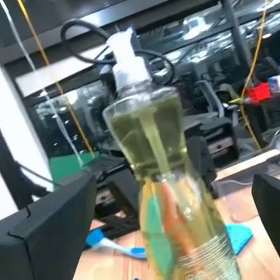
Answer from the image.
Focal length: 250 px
The real-world distance between the bottle @ column 166, row 171 and the point at column 1, row 24 is approximately 12.5 feet.
From the lens, the bottle @ column 166, row 171 is about 0.6 feet away.
Measured from the camera, the point at column 1, row 24 is 10.7 feet away.
The extra depth of the point at column 115, row 240 over the point at column 158, row 89 is 1.6 feet.
In this photo, of the point at column 25, row 18 and the point at column 74, row 149, the one closer to the camera is the point at column 25, row 18.
